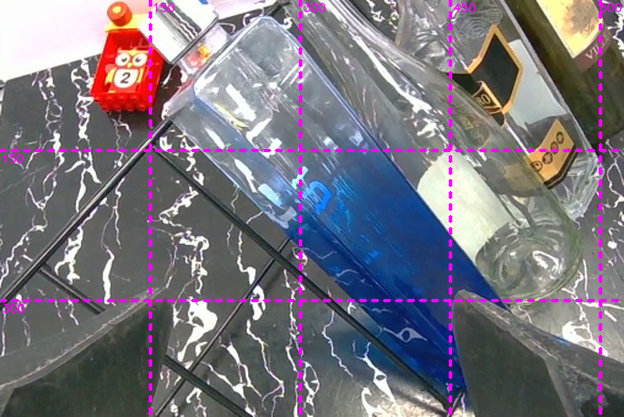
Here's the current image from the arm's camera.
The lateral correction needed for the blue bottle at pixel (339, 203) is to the right.
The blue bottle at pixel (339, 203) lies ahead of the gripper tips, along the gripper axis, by 9.9 centimetres.
